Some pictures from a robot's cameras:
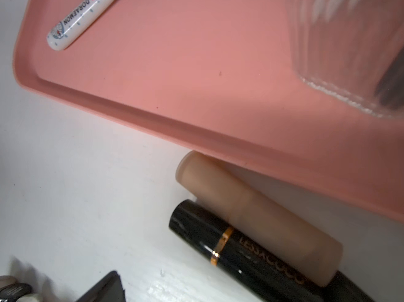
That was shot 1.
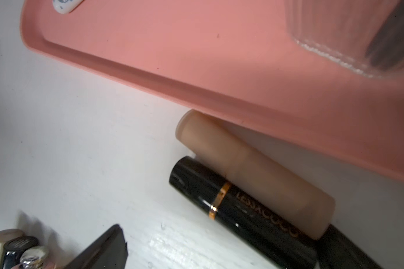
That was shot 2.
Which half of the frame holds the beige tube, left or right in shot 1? right
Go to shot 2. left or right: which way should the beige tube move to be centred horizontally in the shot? left
